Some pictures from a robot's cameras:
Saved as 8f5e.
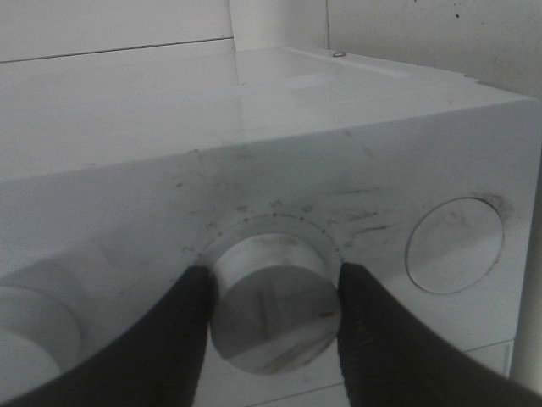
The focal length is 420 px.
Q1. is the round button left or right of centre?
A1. right

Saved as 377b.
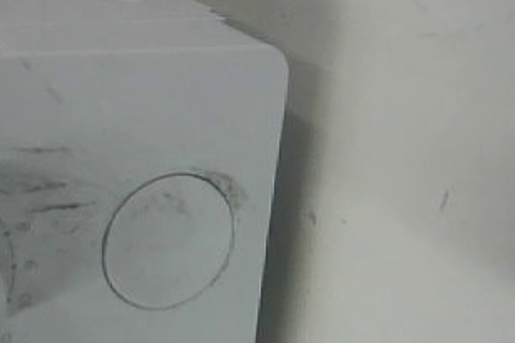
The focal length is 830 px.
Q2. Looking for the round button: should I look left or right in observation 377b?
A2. left

